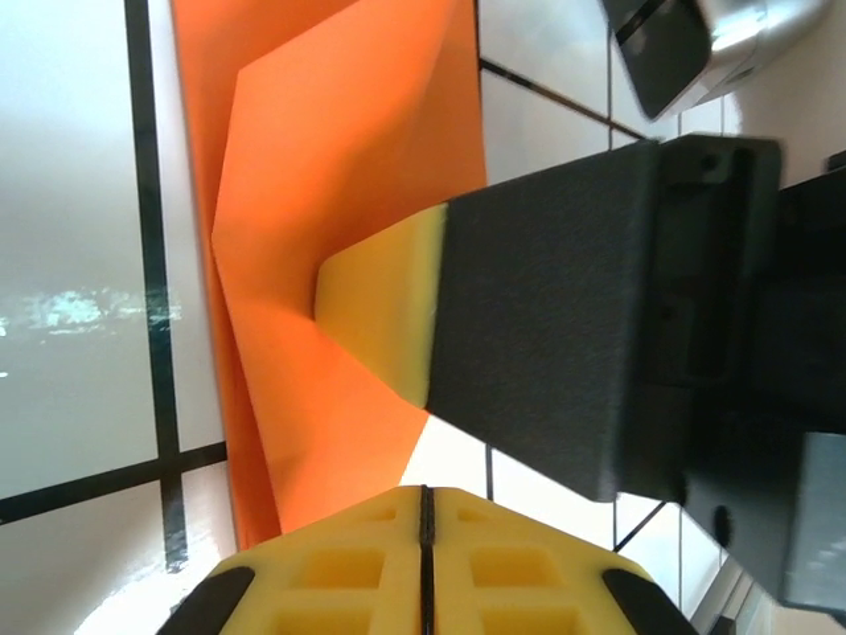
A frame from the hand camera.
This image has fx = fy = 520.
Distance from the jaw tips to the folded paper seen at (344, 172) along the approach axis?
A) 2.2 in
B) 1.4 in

A) 2.2 in

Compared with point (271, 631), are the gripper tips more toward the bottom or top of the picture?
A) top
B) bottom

A) top

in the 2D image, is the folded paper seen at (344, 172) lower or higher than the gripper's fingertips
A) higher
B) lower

A) higher

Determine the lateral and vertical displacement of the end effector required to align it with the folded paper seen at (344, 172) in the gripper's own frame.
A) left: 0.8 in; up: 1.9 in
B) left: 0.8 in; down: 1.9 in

A) left: 0.8 in; up: 1.9 in

